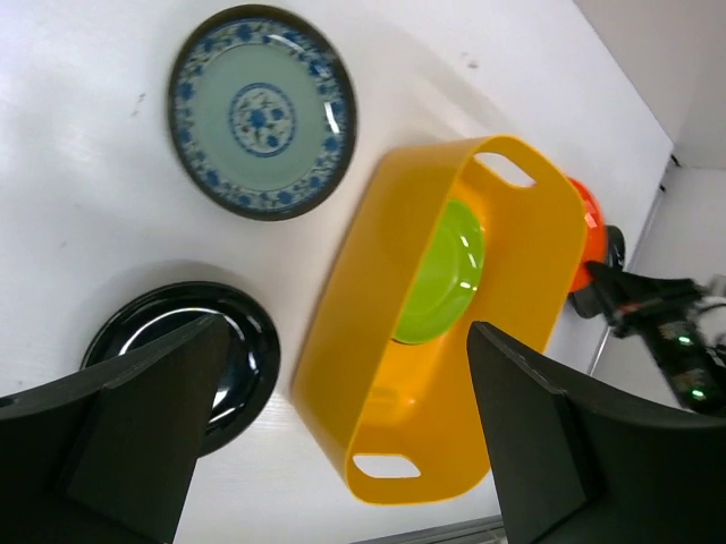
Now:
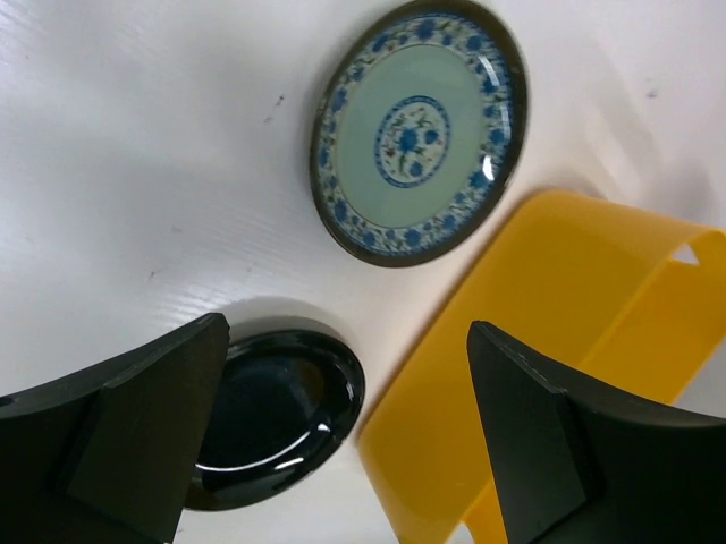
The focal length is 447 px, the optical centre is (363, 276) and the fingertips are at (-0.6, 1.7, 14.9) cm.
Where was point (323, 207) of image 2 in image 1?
[195, 176]
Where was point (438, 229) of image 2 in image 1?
[306, 188]
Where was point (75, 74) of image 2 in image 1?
out of view
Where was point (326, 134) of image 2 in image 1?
[183, 118]
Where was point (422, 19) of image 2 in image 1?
[238, 25]
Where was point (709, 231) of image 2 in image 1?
[498, 136]
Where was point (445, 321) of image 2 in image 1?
[343, 264]
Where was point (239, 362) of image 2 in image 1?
[152, 311]
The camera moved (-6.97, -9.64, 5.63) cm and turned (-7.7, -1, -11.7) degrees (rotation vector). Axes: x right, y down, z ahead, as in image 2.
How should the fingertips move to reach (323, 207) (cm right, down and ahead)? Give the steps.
In image 1: (195, 176)
Lens distortion: small
Corrected for the turn = (195, 176) rotated by (7.7, 1, 11.7) degrees = (227, 79)
Parallax in y = 79 - 207 = -128 px
Pixels from centre = 79 - 276 = -197 px
Depth = (focal length * move down - pixels from centre * move ahead) / parallax = (447 * (-9.64) - (-197) * 5.63) / (-128) = (-4309.08 - (-1109.11)) / (-128) = -3199.97 / (-128) = 25.0 cm
Right of the camera = (x - centre x) * depth / focal length = (323 - 363) * 25.0 / 447 = -2.2 cm
Down from the camera = (y - centre y) * depth / focal length = (207 - 276) * 25.0 / 447 = -3.9 cm
From the fingertips = (right, down, depth) - fingertips = (-2.2, -3.9, 25.0) - (-0.6, 1.7, 14.9) = (-1.6, -5.6, 10.1) cm
Between the fingers? no
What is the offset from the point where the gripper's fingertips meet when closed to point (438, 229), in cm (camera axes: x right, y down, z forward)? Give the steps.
In image 1: (306, 188)
Lens distortion: small
Corrected for the turn = (306, 188) rotated by (7.7, 1, 11.7) degrees = (338, 115)
Parallax in y = 115 - 229 = -114 px
Pixels from centre = 115 - 276 = -161 px
Depth = (focal length * move down - pixels from centre * move ahead) / parallax = (447 * (-9.64) - (-161) * 5.63) / (-114) = (-4309.08 - (-906.43)) / (-114) = -3402.65 / (-114) = 29.8 cm
Right of the camera = (x - centre x) * depth / focal length = (438 - 363) * 29.8 / 447 = 5.0 cm
Down from the camera = (y - centre y) * depth / focal length = (229 - 276) * 29.8 / 447 = -3.1 cm
From the fingertips = (right, down, depth) - fingertips = (5.0, -3.1, 29.8) - (-0.6, 1.7, 14.9) = (5.6, -4.8, 14.9) cm
Between the fingers? no
